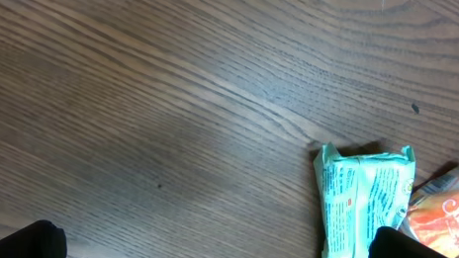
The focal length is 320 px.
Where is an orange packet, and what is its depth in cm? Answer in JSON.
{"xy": [458, 211], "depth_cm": 24.9}
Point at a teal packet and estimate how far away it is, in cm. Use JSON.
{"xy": [366, 181], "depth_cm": 23.8}
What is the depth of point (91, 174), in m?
0.249
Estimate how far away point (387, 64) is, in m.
0.260
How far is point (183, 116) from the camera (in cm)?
25.0
